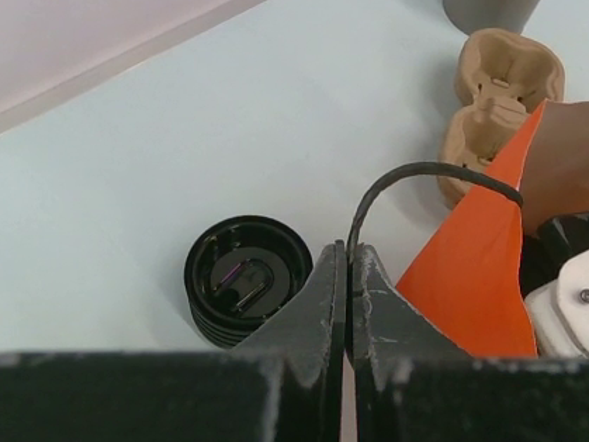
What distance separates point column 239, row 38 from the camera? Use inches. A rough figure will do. 23
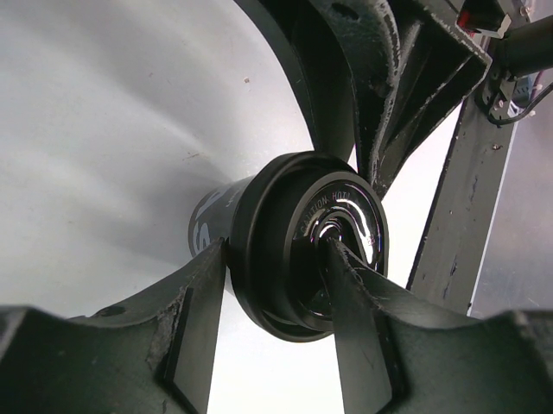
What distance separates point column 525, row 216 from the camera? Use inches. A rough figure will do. 20
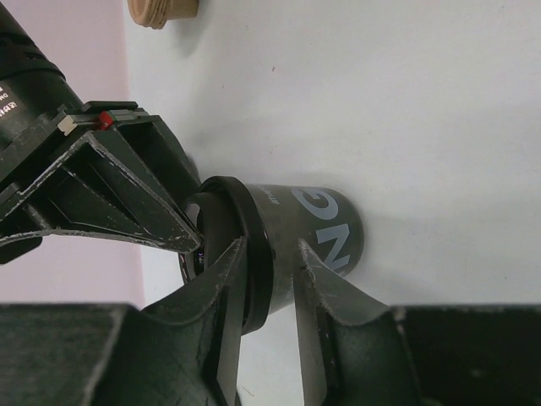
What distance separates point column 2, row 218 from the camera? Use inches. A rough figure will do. 7
